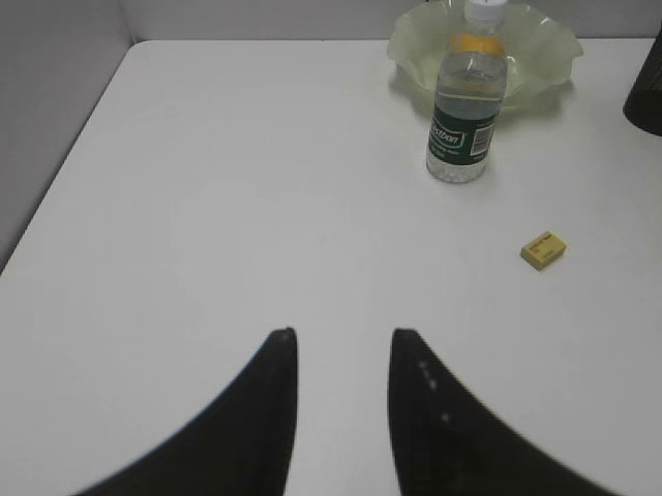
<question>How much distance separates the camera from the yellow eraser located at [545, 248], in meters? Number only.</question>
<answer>0.431</answer>
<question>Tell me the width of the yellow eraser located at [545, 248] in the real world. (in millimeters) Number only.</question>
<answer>22</answer>
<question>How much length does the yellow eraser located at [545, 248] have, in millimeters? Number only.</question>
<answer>34</answer>
